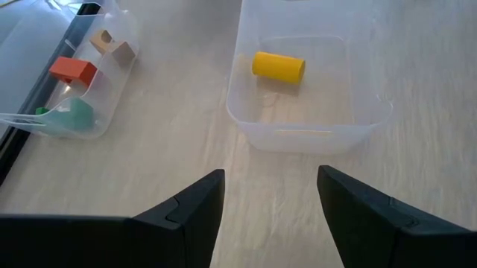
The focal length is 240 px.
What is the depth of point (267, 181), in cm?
26.4
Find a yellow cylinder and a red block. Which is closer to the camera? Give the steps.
Yellow cylinder: pixel (273, 66), depth ≈ 29.2 cm
Red block: pixel (70, 70), depth ≈ 34.3 cm
Depths: 29.2 < 34.3
Closer: yellow cylinder
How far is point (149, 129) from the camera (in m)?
0.319
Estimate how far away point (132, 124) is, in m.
0.327
